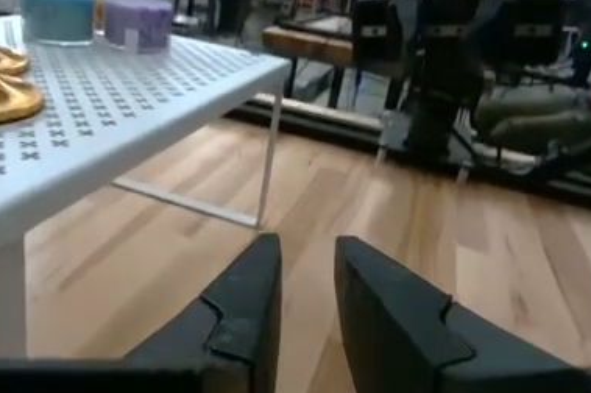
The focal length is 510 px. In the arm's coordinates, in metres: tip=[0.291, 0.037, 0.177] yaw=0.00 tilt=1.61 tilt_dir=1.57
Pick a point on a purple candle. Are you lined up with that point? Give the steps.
Purple candle: pixel (136, 5)
Going straight down, the gripper lands: below the image
Error right in the image ≈ -0.110 m
Error up in the image ≈ 0.287 m
Image right, in the arm's axes = (cos(yaw), sin(yaw)) = (cos(0.00), sin(0.00)) = (1.000, 0.000)
Image up, in the arm's axes = (-sin(yaw), cos(yaw)) = (0.000, 1.000)
Move = error right × image right + error up × image up = -0.110 × (1.000, 0.000) + 0.287 × (0.000, 1.000) = (-0.110, 0.287) m
New position = tip + move = (0.291, 0.037) + (-0.110, 0.287) = (0.181, 0.324) m
Distance to move = √((-0.110)² + 0.287²) = 0.307 m
Lined up (within 0.02 m)? 0.307 ≥ 0.02, so no
